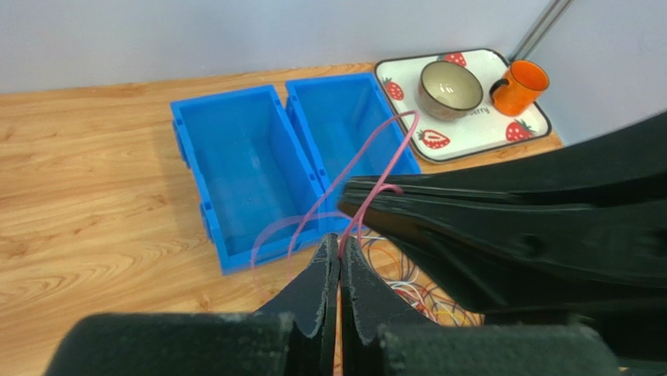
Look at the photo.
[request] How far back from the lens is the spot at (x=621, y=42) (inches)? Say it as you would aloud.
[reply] Twenty-nine inches
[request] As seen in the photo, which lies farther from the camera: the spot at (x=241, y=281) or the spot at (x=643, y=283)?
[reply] The spot at (x=241, y=281)
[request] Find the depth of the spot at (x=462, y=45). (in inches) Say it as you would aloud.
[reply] Thirty-five inches
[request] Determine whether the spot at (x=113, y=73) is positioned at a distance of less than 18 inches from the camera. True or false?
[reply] False
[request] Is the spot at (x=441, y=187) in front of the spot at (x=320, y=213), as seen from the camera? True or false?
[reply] True
